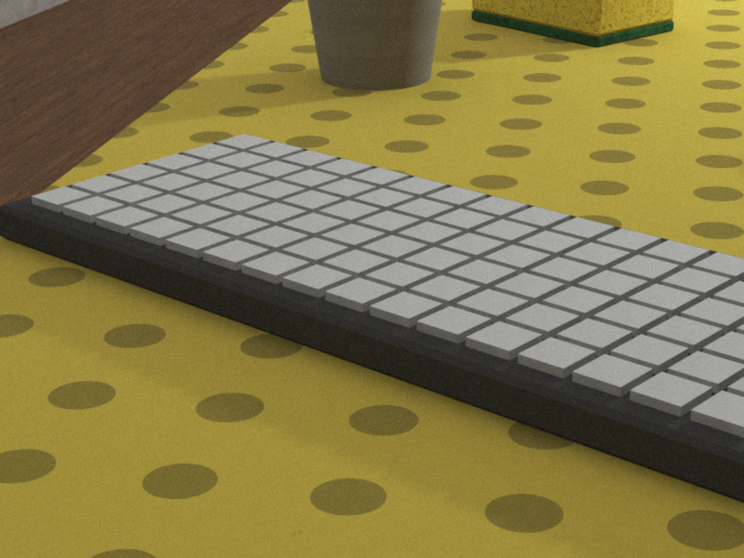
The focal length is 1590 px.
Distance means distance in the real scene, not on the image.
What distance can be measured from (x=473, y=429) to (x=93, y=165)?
0.989 feet

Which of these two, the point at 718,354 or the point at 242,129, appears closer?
the point at 718,354

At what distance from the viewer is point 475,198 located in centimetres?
59.1

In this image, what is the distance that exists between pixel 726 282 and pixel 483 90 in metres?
0.321

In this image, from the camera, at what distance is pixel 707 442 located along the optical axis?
0.411 metres

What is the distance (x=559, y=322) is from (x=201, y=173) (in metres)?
0.199

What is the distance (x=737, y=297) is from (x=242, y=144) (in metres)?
0.243

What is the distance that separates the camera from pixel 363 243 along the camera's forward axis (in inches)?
21.58

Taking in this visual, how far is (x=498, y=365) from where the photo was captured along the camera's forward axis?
0.457m

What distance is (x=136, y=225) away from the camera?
0.570 meters

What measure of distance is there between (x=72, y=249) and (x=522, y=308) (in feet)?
0.576

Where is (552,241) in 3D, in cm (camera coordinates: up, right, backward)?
(1.3, 6.2, -54.6)

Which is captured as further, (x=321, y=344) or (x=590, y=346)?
(x=321, y=344)

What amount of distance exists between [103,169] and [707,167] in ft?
0.852

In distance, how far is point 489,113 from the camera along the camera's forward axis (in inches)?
30.21

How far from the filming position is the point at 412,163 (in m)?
0.692

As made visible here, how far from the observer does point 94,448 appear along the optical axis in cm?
44.2

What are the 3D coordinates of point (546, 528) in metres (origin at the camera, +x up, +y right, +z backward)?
(-0.062, 0.044, -0.398)

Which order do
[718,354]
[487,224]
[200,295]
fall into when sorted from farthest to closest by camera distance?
[487,224]
[200,295]
[718,354]

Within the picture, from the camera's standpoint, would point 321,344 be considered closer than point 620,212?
Yes

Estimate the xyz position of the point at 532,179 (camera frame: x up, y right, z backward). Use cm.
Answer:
(4.2, 6.7, -66.8)

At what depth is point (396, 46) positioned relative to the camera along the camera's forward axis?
0.801 metres

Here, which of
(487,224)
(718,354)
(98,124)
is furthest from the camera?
(98,124)
